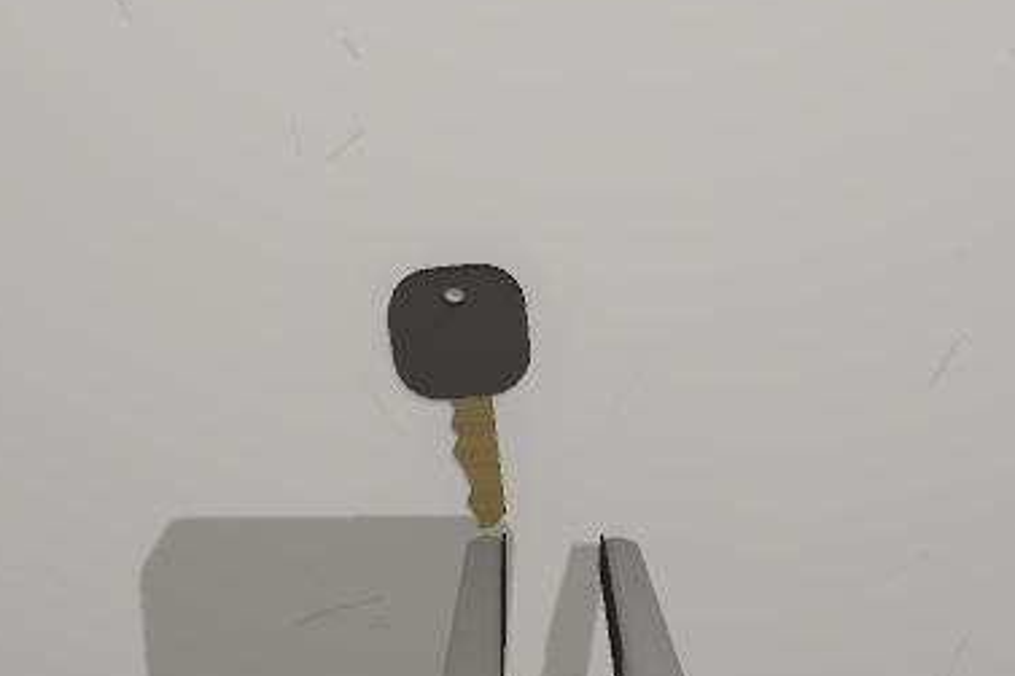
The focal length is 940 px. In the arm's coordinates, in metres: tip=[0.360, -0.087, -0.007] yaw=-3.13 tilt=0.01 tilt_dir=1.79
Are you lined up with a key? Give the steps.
Key: pixel (464, 359)
Spot straight below the gripper: (547, 487)
Offset right in the picture ~ -0.017 m
Offset up in the picture ~ 0.029 m
Picture right, in the arm's axes = (cos(yaw), sin(yaw)) = (cos(-3.13), sin(-3.13)) = (-1.000, -0.012)
Picture up, in the arm's axes = (-sin(yaw), cos(yaw)) = (0.012, -1.000)
Move = offset right * picture right + offset up * picture up = -0.017 * (-1.000, -0.012) + 0.029 * (0.012, -1.000) = (0.017, -0.029) m
Target = tip + move = (0.360, -0.087) + (0.017, -0.029) = (0.377, -0.116) m
Length of the move = sqrt(0.017**2 + (-0.029)**2) = 0.034 m
Lined up (within 0.02 m)? 0.034 >= 0.02, so no
